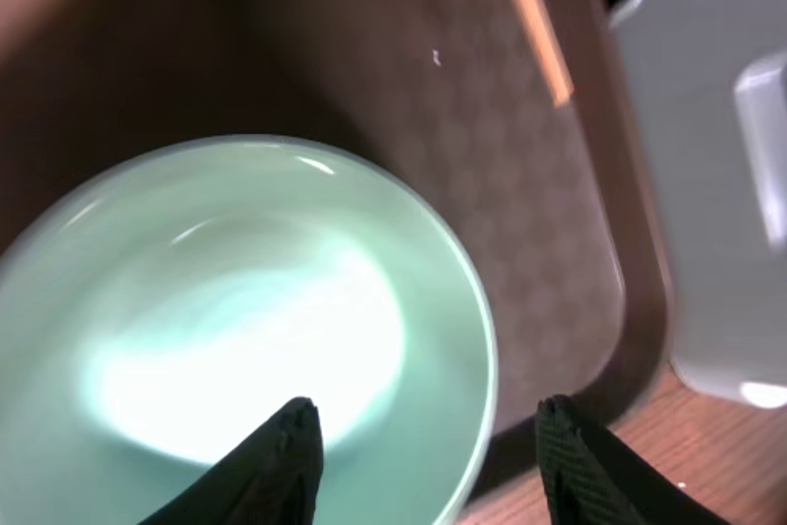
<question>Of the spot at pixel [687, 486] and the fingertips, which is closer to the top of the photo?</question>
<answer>The fingertips are nearer the top of the photo than the spot at pixel [687, 486].</answer>
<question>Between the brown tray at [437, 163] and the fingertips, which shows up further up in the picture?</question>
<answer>In the picture, the brown tray at [437, 163] appears further up.</answer>
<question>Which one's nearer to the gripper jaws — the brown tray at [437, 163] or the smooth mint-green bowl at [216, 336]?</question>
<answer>Go with the smooth mint-green bowl.</answer>
